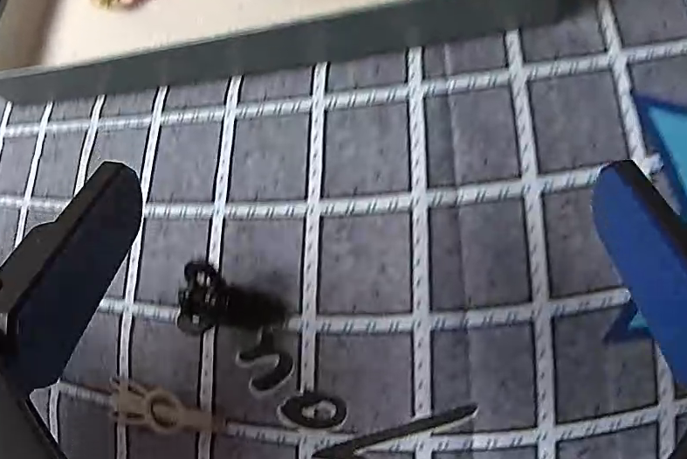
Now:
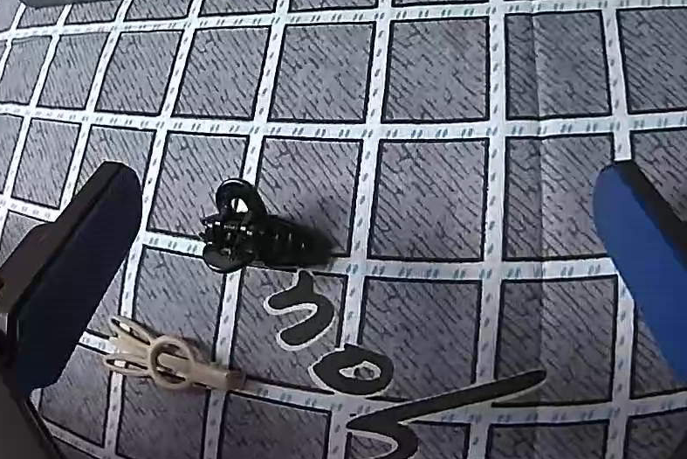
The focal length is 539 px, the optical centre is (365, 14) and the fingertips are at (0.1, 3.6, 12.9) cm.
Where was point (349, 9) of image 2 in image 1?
[288, 99]
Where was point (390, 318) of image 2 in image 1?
[340, 365]
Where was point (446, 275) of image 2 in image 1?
[383, 327]
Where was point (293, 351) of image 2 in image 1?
[263, 397]
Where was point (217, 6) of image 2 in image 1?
[177, 102]
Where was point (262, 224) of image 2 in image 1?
[225, 294]
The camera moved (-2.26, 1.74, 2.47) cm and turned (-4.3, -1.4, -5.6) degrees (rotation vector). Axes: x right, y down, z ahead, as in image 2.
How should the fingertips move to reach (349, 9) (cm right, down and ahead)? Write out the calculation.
In image 1: (288, 99)
Lens distortion: small
Corrected for the turn = (288, 99) rotated by (4.3, 1.4, 5.6) degrees = (296, 51)
Disparity in x = 296 − 349 = -53 px
Pixels from centre = 296 − 365 = -69 px
Depth = (focal length × move right − pixels from centre × move ahead) / disparity = (539 × (-2.26) − (-69) × 2.47) / (-53) = (-1218.14 − (-170.43)) / (-53) = -1047.71 / (-53) = 19.8 cm
Right of the camera = (x − centre x) × depth / focal length = (349 − 365) × 19.8 / 539 = -0.6 cm
Down from the camera = (y − centre y) × depth / focal length = (9 − 14) × 19.8 / 539 = -0.2 cm
Offset = (right, down, depth) − fingertips = (-0.6, -0.2, 19.8) − (0.1, 3.6, 12.9) = (-0.7, -3.8, 6.9) cm
Would closing now pinch that exact spot? no
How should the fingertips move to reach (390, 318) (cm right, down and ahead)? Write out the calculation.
In image 1: (340, 365)
Lens distortion: too large to triangulate
Depth ≈ 13.6 cm
Right of the camera ≈ 0.7 cm
Down from the camera ≈ 8.6 cm
Offset = (right, down, depth) − fingertips = (0.7, 8.6, 13.6) − (0.1, 3.6, 12.9) = (0.6, 5.0, 0.7) cm
Would closing now pinch that exact spot? no
